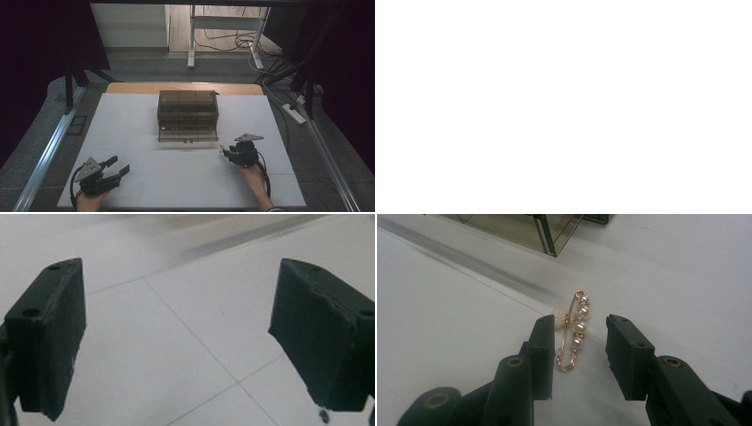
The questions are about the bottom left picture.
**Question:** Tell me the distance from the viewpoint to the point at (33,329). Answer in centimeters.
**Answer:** 7.2 cm.

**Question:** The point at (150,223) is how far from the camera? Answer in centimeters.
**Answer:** 26.5 cm.

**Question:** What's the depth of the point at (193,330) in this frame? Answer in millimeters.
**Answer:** 192 mm.

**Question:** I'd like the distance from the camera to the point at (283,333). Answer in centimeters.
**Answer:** 11.2 cm.

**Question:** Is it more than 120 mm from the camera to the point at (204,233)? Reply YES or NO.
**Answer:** YES.

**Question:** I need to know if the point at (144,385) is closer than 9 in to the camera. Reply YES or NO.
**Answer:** YES.

